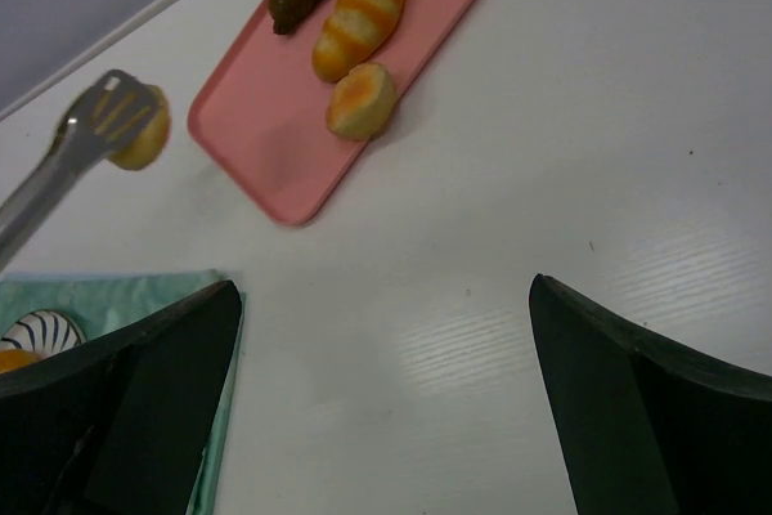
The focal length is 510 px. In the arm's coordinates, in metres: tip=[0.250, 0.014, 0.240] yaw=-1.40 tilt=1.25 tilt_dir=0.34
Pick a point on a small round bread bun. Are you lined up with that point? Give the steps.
Small round bread bun: at (363, 99)
Spot straight below the gripper: (547, 347)
Error right in the image ≈ -0.107 m
Error up in the image ≈ 0.184 m
Image right, in the arm's axes = (cos(yaw), sin(yaw)) = (cos(-1.40), sin(-1.40)) = (0.170, -0.985)
Image up, in the arm's axes = (-sin(yaw), cos(yaw)) = (0.985, 0.170)
Move = error right * image right + error up * image up = -0.107 * (0.170, -0.985) + 0.184 * (0.985, 0.170) = (0.163, 0.137) m
Target = tip + move = (0.250, 0.014) + (0.163, 0.137) = (0.413, 0.151) m
Length of the move = sqrt(0.163^2 + 0.137^2) = 0.213 m
Lined up (within 0.02 m)? 0.213 >= 0.02, so no
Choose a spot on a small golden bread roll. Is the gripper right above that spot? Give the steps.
Small golden bread roll: at (363, 19)
Spot straight below the gripper: (547, 347)
Error right in the image ≈ -0.116 m
Error up in the image ≈ 0.271 m
Image right, in the arm's axes = (cos(yaw), sin(yaw)) = (cos(-1.40), sin(-1.40)) = (0.170, -0.985)
Image up, in the arm's axes = (-sin(yaw), cos(yaw)) = (0.985, 0.170)
Move = error right * image right + error up * image up = -0.116 * (0.170, -0.985) + 0.271 * (0.985, 0.170) = (0.247, 0.160) m
Target = tip + move = (0.250, 0.014) + (0.247, 0.160) = (0.497, 0.174) m
Length of the move = sqrt(0.247^2 + 0.160^2) = 0.294 m
Lined up (within 0.02 m)? 0.294 >= 0.02, so no
